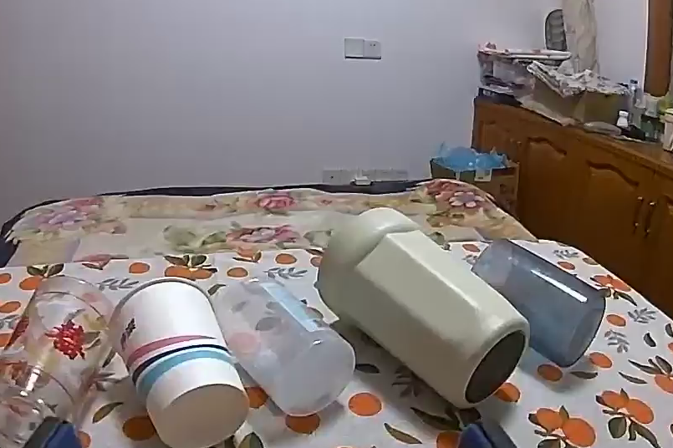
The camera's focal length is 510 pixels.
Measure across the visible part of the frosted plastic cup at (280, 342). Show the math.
Physical size ≈ 9.9 cm
Endpoints: (226, 288), (336, 399)
Size in the image = √((336 − 226)² + (399 − 288)²) = 156 px
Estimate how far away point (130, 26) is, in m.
1.90
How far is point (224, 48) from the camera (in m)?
2.01
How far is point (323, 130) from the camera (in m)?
2.25
